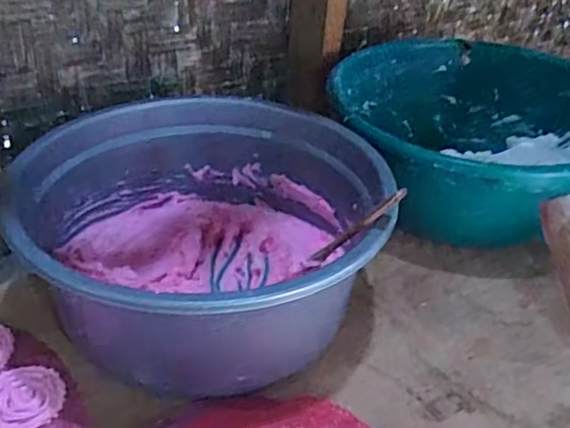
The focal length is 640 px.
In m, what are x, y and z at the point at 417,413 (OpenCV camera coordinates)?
(0.138, 0.208, 0.666)

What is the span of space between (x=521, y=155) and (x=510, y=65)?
200 millimetres

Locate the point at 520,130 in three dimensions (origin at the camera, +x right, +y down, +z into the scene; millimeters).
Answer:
(407, -145, 1107)

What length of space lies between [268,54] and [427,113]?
0.305m

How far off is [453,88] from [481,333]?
533 millimetres

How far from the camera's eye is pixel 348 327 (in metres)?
0.763

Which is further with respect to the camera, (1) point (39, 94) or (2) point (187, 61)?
(2) point (187, 61)

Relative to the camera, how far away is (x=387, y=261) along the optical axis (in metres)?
0.892

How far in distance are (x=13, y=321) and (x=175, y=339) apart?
0.254 meters

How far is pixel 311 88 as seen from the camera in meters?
1.094

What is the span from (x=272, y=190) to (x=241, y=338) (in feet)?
1.066

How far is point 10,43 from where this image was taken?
2.797ft

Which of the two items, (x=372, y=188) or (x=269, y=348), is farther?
(x=372, y=188)

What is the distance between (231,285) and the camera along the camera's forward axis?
0.823 meters

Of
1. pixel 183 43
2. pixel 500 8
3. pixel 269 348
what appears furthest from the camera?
pixel 500 8

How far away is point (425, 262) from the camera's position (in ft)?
2.978

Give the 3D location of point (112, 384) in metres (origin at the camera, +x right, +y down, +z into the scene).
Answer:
(-0.180, 0.179, 0.670)

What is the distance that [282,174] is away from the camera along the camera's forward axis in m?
0.886

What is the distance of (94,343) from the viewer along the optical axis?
26.39 inches

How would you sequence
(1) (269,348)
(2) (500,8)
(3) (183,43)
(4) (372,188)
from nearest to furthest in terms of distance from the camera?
(1) (269,348) → (4) (372,188) → (3) (183,43) → (2) (500,8)

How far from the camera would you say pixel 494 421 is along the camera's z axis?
655 millimetres

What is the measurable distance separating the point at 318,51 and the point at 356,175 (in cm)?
34.9
